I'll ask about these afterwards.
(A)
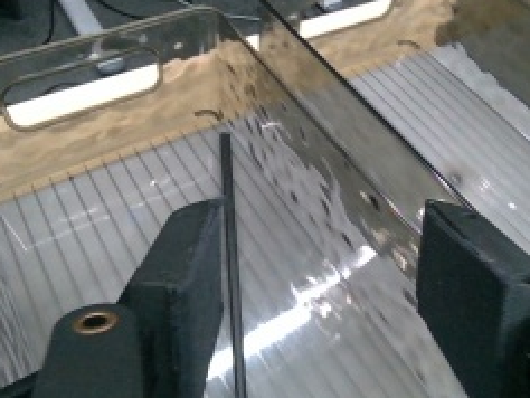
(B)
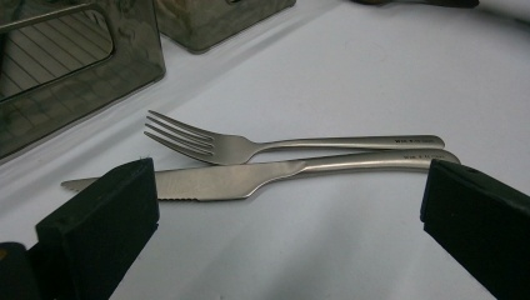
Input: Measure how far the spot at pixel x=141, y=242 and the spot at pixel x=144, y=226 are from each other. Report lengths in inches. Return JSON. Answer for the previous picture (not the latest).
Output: {"estimate_in": 0.4}
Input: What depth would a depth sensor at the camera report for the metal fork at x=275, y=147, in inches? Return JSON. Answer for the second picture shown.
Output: {"estimate_in": 6.8}
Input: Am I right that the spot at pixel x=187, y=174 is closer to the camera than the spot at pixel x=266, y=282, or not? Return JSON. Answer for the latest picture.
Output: {"estimate": false}
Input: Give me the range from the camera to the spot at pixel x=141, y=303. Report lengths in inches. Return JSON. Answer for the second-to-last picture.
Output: {"estimate_in": 2.9}
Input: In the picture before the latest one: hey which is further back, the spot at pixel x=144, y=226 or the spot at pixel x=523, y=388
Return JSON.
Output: {"estimate": "spot at pixel x=144, y=226"}
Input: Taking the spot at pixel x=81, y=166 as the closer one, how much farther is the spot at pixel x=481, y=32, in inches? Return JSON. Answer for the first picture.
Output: {"estimate_in": 2.5}
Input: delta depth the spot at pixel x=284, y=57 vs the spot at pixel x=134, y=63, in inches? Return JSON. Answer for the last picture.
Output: {"estimate_in": 2.3}
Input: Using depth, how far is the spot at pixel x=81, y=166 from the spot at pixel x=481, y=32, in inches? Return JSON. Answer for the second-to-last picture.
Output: {"estimate_in": 11.5}
